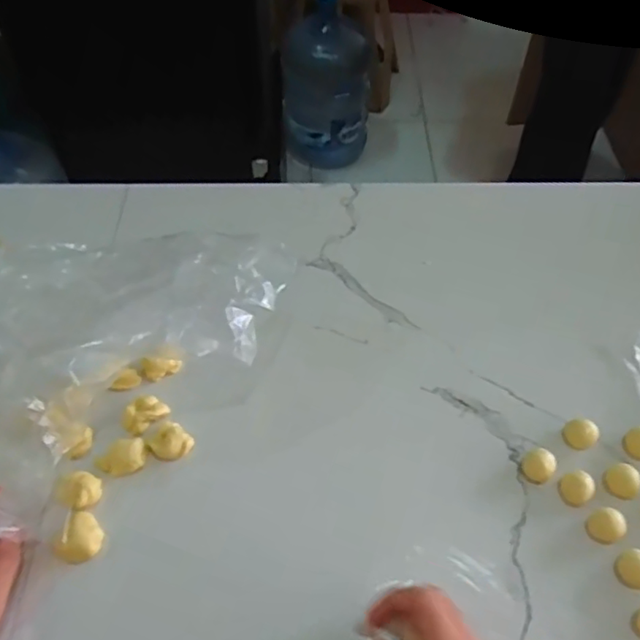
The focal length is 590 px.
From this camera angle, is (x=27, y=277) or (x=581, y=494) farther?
(x=27, y=277)

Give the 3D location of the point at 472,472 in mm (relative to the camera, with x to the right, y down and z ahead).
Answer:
(124, 124, 468)

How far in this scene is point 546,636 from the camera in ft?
1.269

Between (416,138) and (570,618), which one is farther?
(416,138)

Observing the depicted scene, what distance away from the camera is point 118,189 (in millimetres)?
634

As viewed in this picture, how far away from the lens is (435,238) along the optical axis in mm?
590

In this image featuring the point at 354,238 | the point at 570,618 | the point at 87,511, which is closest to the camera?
the point at 570,618

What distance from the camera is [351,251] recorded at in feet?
1.957

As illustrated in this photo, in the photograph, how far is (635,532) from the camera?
436mm

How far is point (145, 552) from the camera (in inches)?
17.43

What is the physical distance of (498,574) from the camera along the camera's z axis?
41.6 cm

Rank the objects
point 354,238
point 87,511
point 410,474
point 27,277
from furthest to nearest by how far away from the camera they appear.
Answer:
point 354,238, point 27,277, point 410,474, point 87,511

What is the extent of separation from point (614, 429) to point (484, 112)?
169.6 cm

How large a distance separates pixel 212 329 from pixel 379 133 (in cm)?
160.9

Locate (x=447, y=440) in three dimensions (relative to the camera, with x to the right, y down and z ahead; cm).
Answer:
(10.6, 10.1, 48.2)

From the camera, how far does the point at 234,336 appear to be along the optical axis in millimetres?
442

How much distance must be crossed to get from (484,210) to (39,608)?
510 mm

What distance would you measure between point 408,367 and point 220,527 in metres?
0.206

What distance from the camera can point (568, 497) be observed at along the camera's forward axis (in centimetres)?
44.0

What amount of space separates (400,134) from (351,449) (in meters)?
1.589

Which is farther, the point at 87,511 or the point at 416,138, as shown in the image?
the point at 416,138

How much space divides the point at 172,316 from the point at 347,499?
0.679ft

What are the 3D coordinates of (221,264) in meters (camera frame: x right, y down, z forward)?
(-0.078, -0.044, 0.469)
